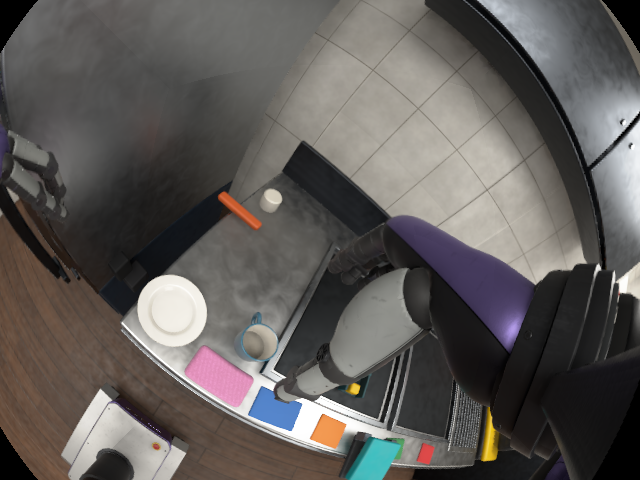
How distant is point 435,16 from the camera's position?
0.569 metres

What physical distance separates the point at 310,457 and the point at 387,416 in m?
1.110

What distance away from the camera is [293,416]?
17.89 inches

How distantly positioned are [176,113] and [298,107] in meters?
0.867

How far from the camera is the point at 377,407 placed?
591 mm

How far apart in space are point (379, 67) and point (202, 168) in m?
0.968

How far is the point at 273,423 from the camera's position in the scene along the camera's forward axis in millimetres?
419

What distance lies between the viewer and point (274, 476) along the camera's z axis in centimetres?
85.6

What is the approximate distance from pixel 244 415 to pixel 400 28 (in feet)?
5.190

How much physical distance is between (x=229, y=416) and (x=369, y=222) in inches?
55.18

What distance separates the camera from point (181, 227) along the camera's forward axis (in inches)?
38.98

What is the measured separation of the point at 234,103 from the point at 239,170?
100.0cm

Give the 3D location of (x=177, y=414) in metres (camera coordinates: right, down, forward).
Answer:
(-0.835, 1.023, 0.831)

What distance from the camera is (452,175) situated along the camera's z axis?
1.053m

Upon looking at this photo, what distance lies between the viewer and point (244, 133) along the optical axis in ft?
2.929

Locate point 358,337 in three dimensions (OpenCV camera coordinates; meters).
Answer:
(0.024, 0.060, 0.127)

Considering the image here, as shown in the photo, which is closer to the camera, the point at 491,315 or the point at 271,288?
the point at 491,315

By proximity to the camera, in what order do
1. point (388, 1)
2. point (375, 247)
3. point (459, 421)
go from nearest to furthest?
point (375, 247) → point (388, 1) → point (459, 421)

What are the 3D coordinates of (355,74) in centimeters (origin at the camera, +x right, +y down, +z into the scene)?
(18.3, -85.4, 92.3)

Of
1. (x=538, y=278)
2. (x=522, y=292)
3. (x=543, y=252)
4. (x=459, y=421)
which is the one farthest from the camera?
(x=538, y=278)

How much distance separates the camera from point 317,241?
2.785ft

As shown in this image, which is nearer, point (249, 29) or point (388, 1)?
point (249, 29)

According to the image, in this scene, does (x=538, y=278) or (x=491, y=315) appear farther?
(x=538, y=278)
